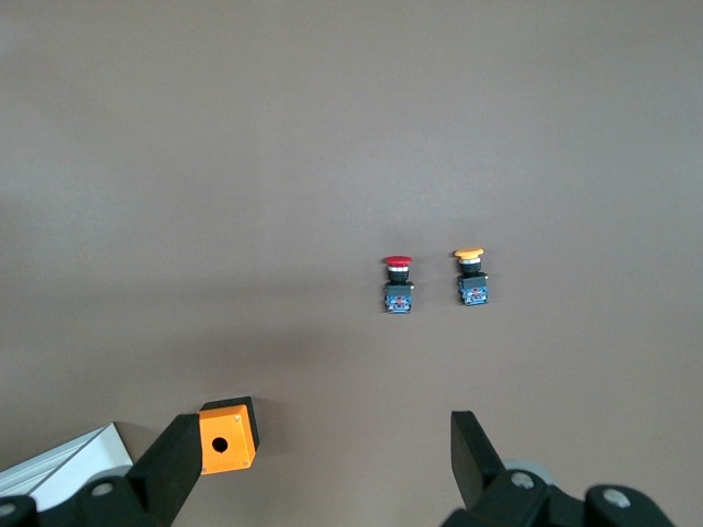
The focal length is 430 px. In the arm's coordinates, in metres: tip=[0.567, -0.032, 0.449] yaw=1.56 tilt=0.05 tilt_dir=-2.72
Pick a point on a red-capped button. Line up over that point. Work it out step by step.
Red-capped button: at (393, 260)
Spot straight below the gripper: (350, 283)
Offset right in the picture ≈ 0.062 m
Offset up in the picture ≈ 0.034 m
Picture right, in the arm's axes = (cos(yaw), sin(yaw)) = (cos(1.56), sin(1.56)) = (0.011, 1.000)
Picture up, in the arm's axes = (-sin(yaw), cos(yaw)) = (-1.000, 0.011)
Move = offset right · picture right + offset up · picture up = 0.062 · (0.011, 1.000) + 0.034 · (-1.000, 0.011) = (-0.033, 0.062) m
Goal = tip + move = (0.567, -0.032) + (-0.033, 0.062) = (0.534, 0.030) m
Distance to move = √((-0.033)² + 0.062²) = 0.070 m
Lined up before moving (within 0.02 m)? 0.070 ≥ 0.02, so no
